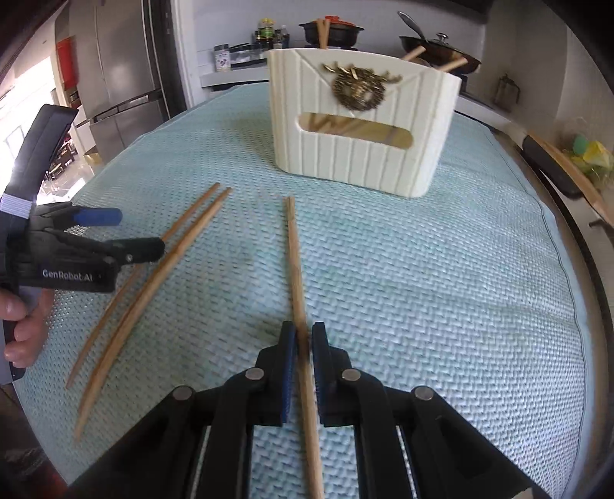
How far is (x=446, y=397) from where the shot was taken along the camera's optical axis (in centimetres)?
10.0

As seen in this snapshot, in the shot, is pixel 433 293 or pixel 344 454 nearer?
pixel 344 454

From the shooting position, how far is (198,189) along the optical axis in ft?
0.706

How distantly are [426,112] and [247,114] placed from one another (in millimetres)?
337

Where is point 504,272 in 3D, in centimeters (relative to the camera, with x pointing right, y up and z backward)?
(17.5, -0.6, -15.0)

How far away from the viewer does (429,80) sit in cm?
11.0

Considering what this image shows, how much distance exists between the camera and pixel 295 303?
0.446ft

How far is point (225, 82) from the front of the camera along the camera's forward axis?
591 mm

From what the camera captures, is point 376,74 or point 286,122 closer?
point 376,74

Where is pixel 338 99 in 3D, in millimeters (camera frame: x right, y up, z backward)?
(27, 126, -146)

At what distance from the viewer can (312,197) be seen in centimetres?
19.7

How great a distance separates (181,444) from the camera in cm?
4.2

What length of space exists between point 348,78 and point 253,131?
21.0 centimetres

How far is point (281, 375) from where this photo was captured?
0.076 m

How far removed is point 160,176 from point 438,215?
0.314 meters

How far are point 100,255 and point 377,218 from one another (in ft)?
0.644

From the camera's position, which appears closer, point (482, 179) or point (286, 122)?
point (286, 122)

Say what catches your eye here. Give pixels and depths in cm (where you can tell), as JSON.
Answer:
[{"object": "pan", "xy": [441, 50]}, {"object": "cream ribbed utensil holder", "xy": [364, 127], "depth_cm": 16.1}, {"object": "wooden utensil", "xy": [568, 169]}, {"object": "steel fridge", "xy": [118, 61]}]
